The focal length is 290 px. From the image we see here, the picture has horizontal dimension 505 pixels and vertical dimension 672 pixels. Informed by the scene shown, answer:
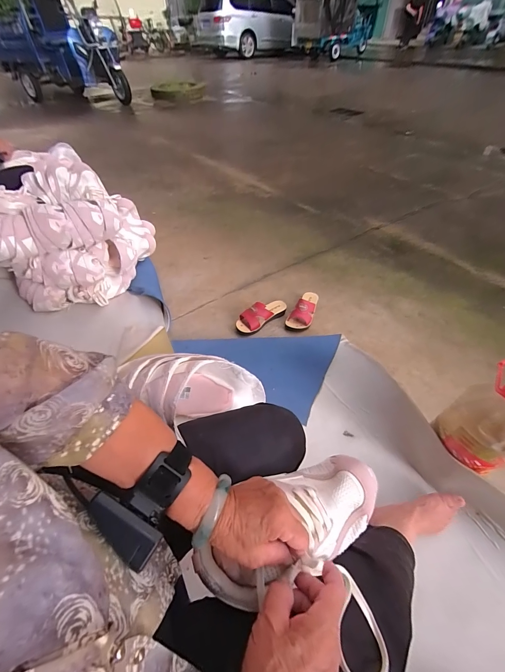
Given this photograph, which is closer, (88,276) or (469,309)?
(88,276)

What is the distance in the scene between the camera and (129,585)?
241 millimetres

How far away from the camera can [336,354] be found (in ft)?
3.138

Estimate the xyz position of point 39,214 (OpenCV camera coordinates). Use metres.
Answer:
(-0.658, -0.376, 0.897)

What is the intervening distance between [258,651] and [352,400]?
695mm

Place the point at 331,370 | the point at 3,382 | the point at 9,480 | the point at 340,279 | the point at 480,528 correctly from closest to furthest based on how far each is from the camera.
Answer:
1. the point at 9,480
2. the point at 3,382
3. the point at 480,528
4. the point at 331,370
5. the point at 340,279

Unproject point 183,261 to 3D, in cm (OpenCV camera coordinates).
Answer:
(-32.4, -35.1, 135.9)

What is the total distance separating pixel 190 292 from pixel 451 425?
3.206 ft

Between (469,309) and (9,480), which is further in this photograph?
(469,309)

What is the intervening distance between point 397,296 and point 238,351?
770 mm

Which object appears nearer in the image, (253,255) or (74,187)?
(74,187)

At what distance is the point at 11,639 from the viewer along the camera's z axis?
142 mm

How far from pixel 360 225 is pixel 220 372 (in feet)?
4.841

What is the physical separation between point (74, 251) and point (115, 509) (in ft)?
3.282

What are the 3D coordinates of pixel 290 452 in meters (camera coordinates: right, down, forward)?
(0.054, 0.165, 0.410)

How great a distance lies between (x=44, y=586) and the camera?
0.160m

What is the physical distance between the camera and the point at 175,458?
0.271m

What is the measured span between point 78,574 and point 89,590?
12 millimetres

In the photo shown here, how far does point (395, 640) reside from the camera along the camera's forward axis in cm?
30.6

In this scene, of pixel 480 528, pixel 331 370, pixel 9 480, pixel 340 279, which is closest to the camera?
pixel 9 480

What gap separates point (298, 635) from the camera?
22.3cm

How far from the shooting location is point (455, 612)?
0.565 meters

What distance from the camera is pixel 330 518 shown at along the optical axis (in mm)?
331
